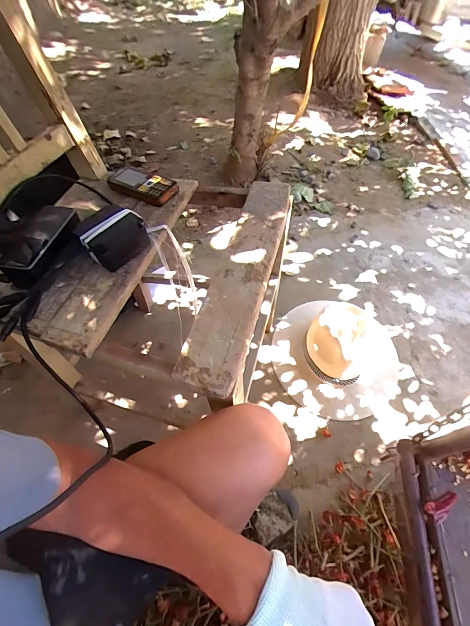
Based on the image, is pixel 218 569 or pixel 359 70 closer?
pixel 218 569

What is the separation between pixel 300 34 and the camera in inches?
79.93

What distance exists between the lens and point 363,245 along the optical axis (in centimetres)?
110.1

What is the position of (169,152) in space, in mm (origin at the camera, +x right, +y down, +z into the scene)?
(-288, -707, 1381)

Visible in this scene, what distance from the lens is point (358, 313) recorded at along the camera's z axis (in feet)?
2.591

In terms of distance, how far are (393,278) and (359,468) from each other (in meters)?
0.598

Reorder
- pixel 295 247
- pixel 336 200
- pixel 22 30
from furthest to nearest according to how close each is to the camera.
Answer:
1. pixel 336 200
2. pixel 295 247
3. pixel 22 30

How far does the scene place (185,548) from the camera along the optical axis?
0.813 feet

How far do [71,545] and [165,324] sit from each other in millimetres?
652

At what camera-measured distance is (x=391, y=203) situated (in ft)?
4.139

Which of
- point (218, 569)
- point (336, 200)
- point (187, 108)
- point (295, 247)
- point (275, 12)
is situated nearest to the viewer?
point (218, 569)

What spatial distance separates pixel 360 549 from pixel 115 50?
2569 mm

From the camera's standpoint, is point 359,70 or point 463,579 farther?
point 359,70

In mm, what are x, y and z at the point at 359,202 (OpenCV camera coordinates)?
(505, -445, 1268)

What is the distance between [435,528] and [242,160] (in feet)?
4.012

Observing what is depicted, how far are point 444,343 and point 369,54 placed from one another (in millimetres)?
1802

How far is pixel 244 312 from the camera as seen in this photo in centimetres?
40.3

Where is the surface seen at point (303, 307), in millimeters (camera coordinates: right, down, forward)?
(204, -16, 942)

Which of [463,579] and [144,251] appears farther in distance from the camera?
[144,251]

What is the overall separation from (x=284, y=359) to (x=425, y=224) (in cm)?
83.0

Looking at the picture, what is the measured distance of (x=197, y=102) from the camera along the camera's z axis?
5.348ft

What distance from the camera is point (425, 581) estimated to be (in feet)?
0.987

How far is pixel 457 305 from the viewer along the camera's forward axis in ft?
3.184
